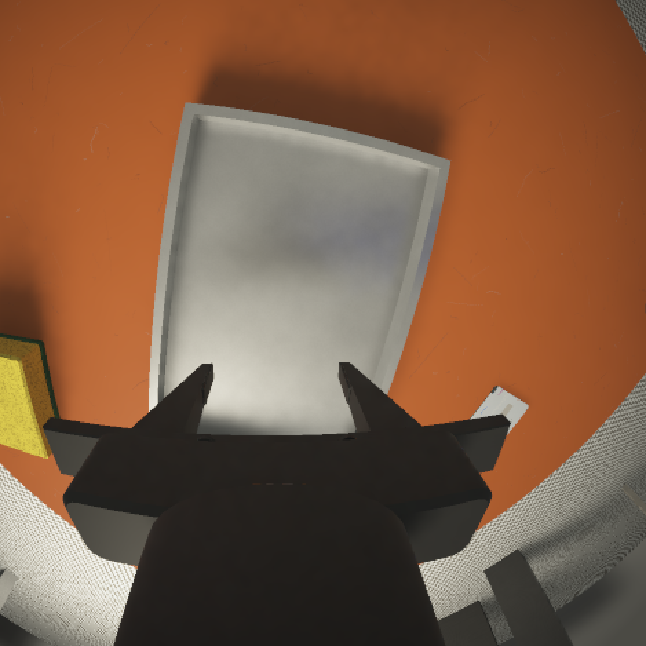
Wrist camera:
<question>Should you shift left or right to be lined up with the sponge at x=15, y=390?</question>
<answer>left</answer>
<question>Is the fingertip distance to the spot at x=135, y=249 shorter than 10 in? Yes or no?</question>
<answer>yes</answer>
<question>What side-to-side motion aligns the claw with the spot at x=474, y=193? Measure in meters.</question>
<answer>right by 0.128 m</answer>
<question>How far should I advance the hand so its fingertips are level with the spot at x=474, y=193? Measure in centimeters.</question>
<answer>8.4 cm</answer>
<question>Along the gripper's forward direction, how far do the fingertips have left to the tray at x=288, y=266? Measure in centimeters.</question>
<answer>8.1 cm</answer>
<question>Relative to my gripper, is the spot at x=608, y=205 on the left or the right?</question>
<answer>right</answer>
